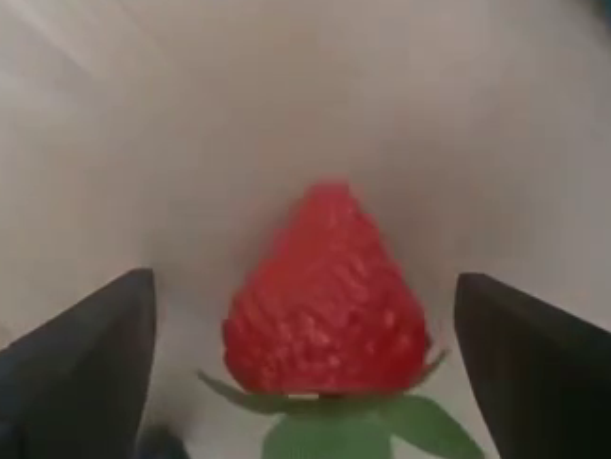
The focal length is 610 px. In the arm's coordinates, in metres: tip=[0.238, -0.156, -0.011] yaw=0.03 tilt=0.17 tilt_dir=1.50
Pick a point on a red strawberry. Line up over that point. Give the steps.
Red strawberry: pixel (327, 337)
Spot straight below the gripper: (314, 310)
Offset right in the image ≈ 0.000 m
Offset up in the image ≈ 0.001 m
Image right, in the arm's axes = (cos(yaw), sin(yaw)) = (cos(0.03), sin(0.03)) = (1.000, 0.030)
Image up, in the arm's axes = (-sin(yaw), cos(yaw)) = (-0.030, 1.000)
Move = offset right × image right + offset up × image up = 0.000 × (1.000, 0.030) + 0.001 × (-0.030, 1.000) = (0.000, 0.001) m
New position = tip + move = (0.238, -0.156) + (0.000, 0.001) = (0.238, -0.155) m
Distance to move = √(0.000² + 0.001²) = 0.001 m
Already lined up (within 0.02 m)? 0.001 < 0.02, so yes
